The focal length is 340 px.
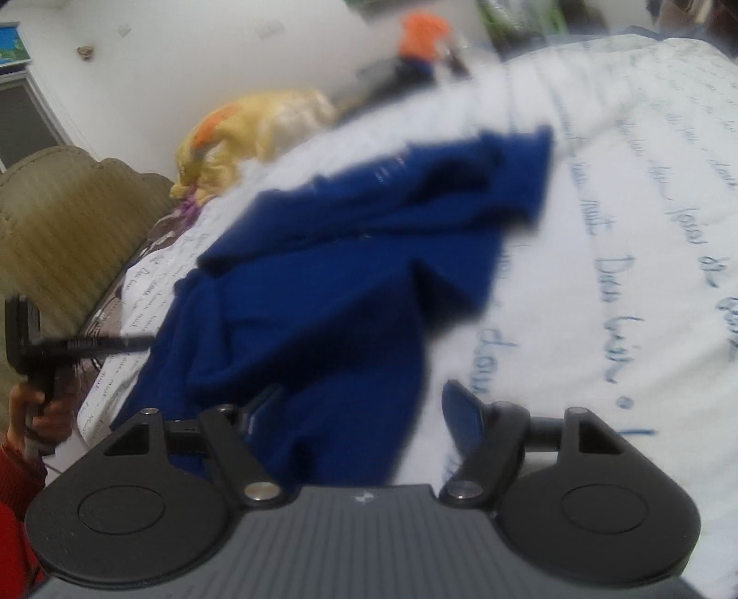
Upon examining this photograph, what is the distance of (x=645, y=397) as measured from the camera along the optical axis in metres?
0.108

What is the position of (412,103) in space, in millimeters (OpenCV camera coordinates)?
(107, -460, 670)

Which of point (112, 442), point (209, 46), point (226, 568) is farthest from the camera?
point (209, 46)

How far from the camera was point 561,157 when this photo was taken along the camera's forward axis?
0.256m

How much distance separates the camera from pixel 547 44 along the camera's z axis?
63.6 cm

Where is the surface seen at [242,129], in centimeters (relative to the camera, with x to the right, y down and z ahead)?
(-40.8, -60.5, 99.4)

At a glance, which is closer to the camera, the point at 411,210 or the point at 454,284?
the point at 454,284

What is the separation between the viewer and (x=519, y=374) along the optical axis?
15.4cm

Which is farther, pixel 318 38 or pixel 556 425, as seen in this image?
pixel 318 38

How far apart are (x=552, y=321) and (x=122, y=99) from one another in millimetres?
2871

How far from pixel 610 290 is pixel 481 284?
0.080 metres

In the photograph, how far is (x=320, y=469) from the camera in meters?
0.149

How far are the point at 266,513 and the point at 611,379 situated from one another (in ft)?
0.484

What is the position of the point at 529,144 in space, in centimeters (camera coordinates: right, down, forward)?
(15.8, -15.8, 27.7)

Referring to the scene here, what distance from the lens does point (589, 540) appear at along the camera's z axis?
37 millimetres

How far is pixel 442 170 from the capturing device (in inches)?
10.46

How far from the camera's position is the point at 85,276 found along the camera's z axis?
43.65 inches

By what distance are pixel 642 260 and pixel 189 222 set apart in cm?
123.0

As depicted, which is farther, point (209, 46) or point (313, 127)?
point (209, 46)

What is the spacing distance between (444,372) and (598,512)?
0.132 metres

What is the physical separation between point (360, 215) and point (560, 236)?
0.181 metres

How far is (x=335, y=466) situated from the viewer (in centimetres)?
14.7

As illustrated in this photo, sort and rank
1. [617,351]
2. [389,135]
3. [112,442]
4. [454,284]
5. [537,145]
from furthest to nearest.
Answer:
[389,135]
[537,145]
[454,284]
[617,351]
[112,442]
